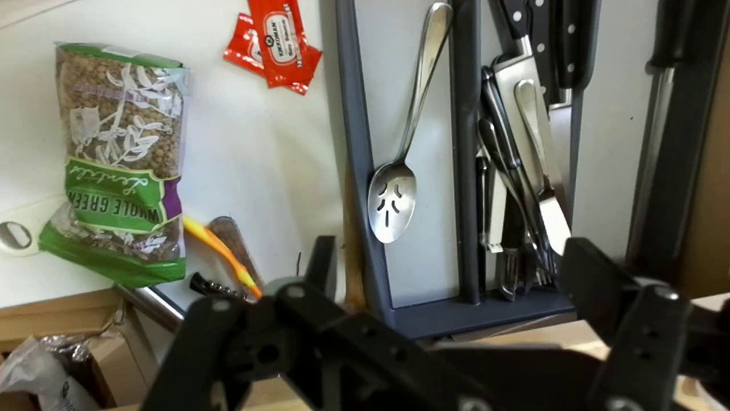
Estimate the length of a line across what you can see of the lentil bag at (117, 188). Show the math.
True span: about 21.2 cm
Edges: (109, 278), (130, 50)
Span in pixels = sqrt((130 - 109)^2 + (278 - 50)^2) = 229 px
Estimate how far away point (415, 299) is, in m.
0.491
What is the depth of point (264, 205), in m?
0.433
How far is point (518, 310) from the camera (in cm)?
46.8
